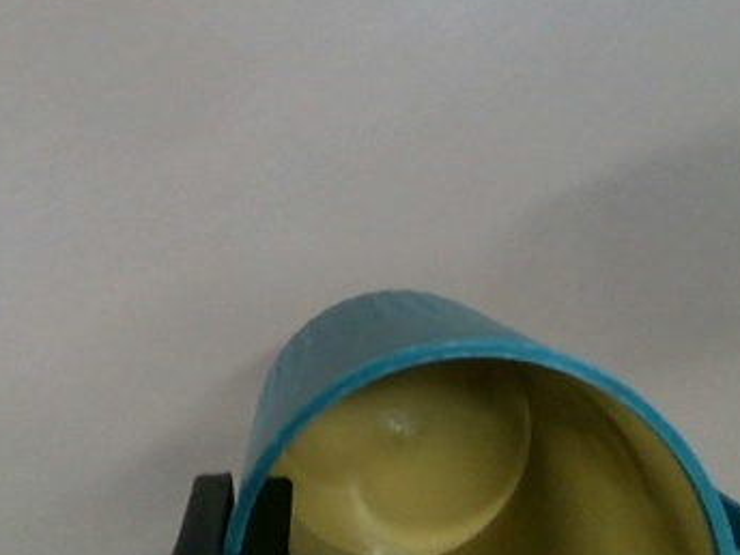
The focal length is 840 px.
**Question:** What's the 3D distance the surface at x=287, y=106 to the surface at x=601, y=493?
**Answer:** 0.187 metres

**Question:** What's the 3D distance the surface at x=211, y=304 to the surface at x=566, y=190?
**Answer:** 0.144 metres

**Question:** What's the 3D distance the surface at x=267, y=446 to the surface at x=435, y=132?
**Answer:** 0.201 metres

**Question:** From where this photo was taken, how far away is the surface at x=394, y=396?
**Answer:** 0.217 metres

**Question:** What's the range from the camera to the surface at x=566, y=190?
**Answer:** 0.320 metres

**Question:** Under 0.067 metres from the camera, the surface at x=267, y=446? Write 1 for yes and 0 for no.
**Answer:** 0

